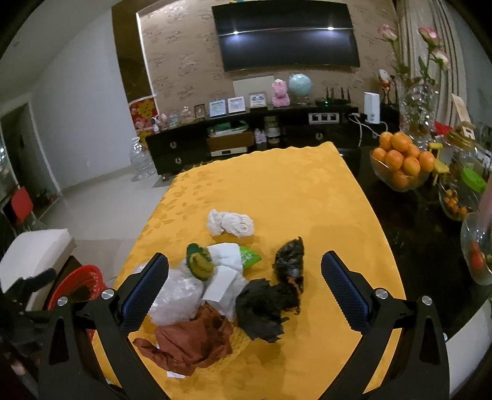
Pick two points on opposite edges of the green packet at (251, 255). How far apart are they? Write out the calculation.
Real size ≈ 2.8 cm
Edges: (241, 258), (259, 254)
Size in pixels = √((259 - 241)² + (258 - 254)²) = 18 px
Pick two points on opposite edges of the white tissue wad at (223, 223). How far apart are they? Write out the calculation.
Real size ≈ 8.6 cm
Edges: (207, 221), (253, 228)
Size in pixels = √((253 - 207)² + (228 - 221)²) = 47 px
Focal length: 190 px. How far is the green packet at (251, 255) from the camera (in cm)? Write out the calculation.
Depth = focal length × real size / size in pixels = 190 × 2.8 / 18 = 29.6 cm
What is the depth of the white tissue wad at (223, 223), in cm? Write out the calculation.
Depth = focal length × real size / size in pixels = 190 × 8.6 / 47 = 34.8 cm
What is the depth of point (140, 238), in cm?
37.9
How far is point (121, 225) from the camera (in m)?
1.16
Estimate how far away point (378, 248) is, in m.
0.24
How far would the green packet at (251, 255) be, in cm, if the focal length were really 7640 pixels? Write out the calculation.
Depth = focal length × real size / size in pixels = 7640 × 2.8 / 18 = 1188.4 cm
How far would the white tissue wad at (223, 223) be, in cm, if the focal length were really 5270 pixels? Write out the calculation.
Depth = focal length × real size / size in pixels = 5270 × 8.6 / 47 = 964.3 cm
